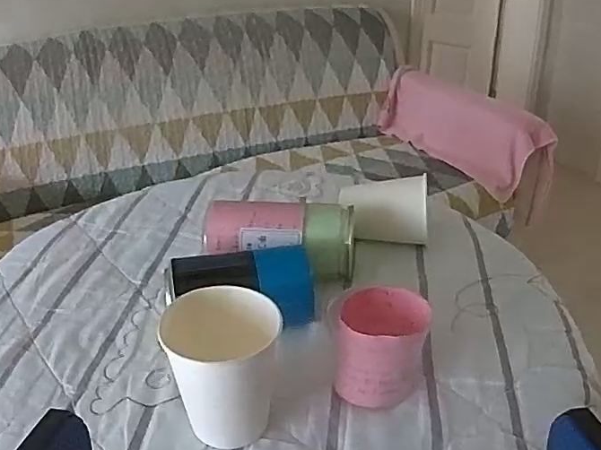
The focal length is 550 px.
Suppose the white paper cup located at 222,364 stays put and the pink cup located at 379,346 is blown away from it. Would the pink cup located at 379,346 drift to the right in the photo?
yes
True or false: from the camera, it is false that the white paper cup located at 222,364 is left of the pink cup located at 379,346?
false
